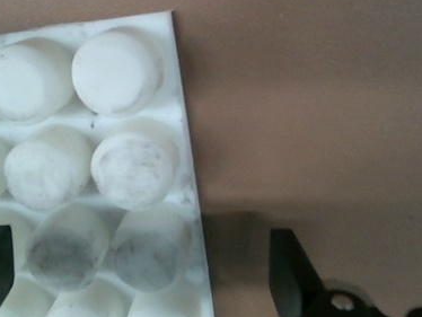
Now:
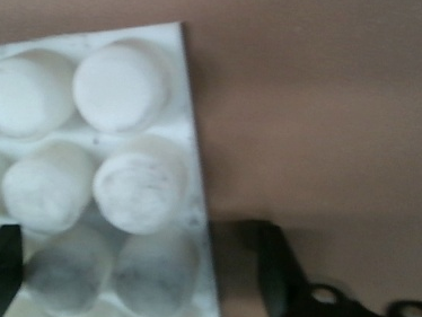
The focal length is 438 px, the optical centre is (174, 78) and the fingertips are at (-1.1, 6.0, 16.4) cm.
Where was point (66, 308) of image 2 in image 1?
[65, 284]
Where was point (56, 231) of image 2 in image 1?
[56, 209]
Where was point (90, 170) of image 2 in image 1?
[88, 152]
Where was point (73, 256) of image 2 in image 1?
[72, 233]
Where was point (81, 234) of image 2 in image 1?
[80, 213]
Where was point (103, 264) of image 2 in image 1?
[100, 241]
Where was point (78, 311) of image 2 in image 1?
[77, 287]
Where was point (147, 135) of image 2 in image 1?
[141, 117]
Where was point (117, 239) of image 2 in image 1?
[113, 218]
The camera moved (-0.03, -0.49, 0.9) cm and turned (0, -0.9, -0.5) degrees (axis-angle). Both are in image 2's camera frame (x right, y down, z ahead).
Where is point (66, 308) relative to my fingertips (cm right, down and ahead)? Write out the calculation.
In image 1: (65, 284)
Lens distortion: small
With the camera's turn undone = (65, 284) rotated by (0, 0.9, 0.5) degrees = (70, 282)
Parallax in y = 282 - 308 = -26 px
Pixels from centre = 282 - 78 = 204 px
Depth = (focal length · move down - pixels from centre · move ahead) / parallax = (438 · (-0.49) - 204 · 0.9) / (-26) = (-214.62 - 183.6) / (-26) = -398.22 / (-26) = 15.3 cm
Right of the camera = (x - centre x) · depth / focal length = (66 - 174) · 15.3 / 438 = -3.8 cm
Down from the camera = (y - centre y) · depth / focal length = (308 - 78) · 15.3 / 438 = 8.0 cm
Offset = (right, down, depth) - fingertips = (-3.8, 8.0, 15.3) - (-1.1, 6.0, 16.4) = (-2.7, 2.0, -1.1) cm
Between the fingers? no
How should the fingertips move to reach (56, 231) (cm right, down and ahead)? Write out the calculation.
In image 1: (56, 209)
Lens distortion: small
With the camera's turn undone = (56, 209) rotated by (0, 0.9, 0.5) degrees = (62, 207)
Parallax in y = 207 - 231 = -24 px
Pixels from centre = 207 - 78 = 129 px
Depth = (focal length · move down - pixels from centre · move ahead) / parallax = (438 · (-0.49) - 129 · 0.9) / (-24) = (-214.62 - 116.1) / (-24) = -330.72 / (-24) = 13.8 cm
Right of the camera = (x - centre x) · depth / focal length = (56 - 174) · 13.8 / 438 = -3.7 cm
Down from the camera = (y - centre y) · depth / focal length = (231 - 78) · 13.8 / 438 = 4.8 cm
Offset = (right, down, depth) - fingertips = (-3.7, 4.8, 13.8) - (-1.1, 6.0, 16.4) = (-2.6, -1.2, -2.6) cm
Between the fingers? maybe
